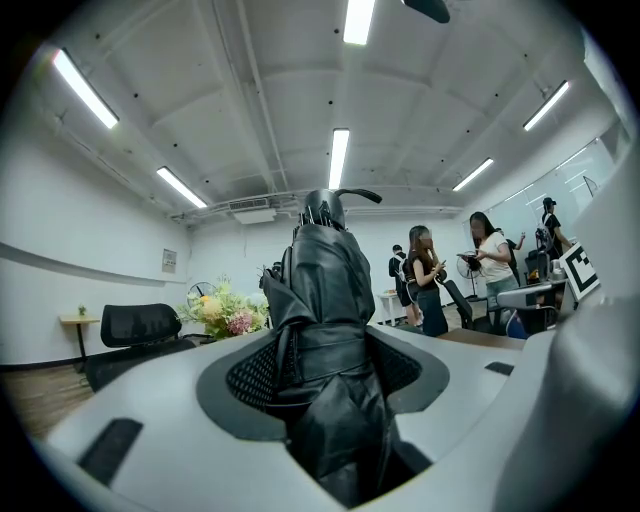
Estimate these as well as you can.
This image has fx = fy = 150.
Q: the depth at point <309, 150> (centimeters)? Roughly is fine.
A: Roughly 240 cm from the viewpoint.
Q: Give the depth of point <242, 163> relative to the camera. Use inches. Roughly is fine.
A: Looks like 91 in.
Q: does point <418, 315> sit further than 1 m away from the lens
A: yes
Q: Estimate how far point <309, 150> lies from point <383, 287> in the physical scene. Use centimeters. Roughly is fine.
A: Estimated: 322 cm.
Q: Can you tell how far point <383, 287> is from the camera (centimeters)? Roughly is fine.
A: That's 326 cm.
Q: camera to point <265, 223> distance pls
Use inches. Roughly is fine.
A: Estimated at 140 in.
